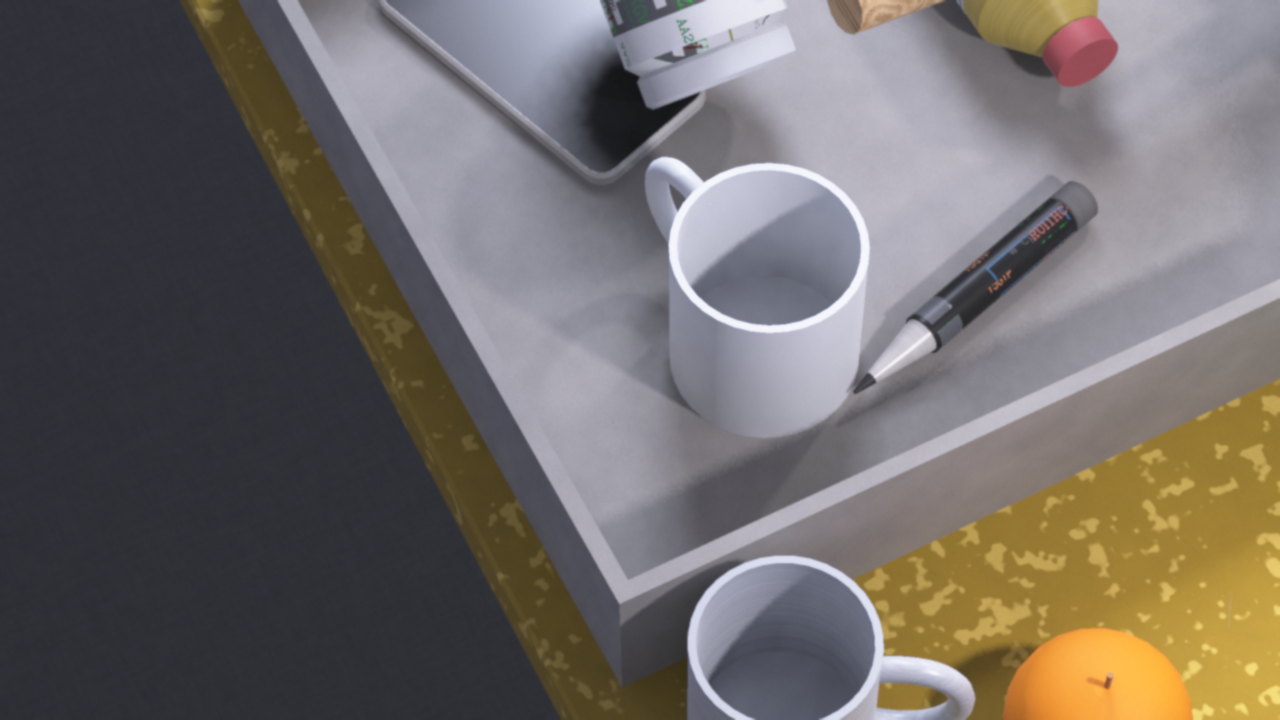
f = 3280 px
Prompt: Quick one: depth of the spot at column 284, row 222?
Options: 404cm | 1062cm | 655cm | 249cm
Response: 249cm

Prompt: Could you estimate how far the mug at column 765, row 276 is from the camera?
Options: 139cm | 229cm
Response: 139cm

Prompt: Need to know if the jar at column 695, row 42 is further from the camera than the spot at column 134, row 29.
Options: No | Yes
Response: No

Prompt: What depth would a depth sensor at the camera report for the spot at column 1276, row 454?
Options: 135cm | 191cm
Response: 135cm

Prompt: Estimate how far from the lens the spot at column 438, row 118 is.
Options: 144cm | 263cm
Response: 144cm

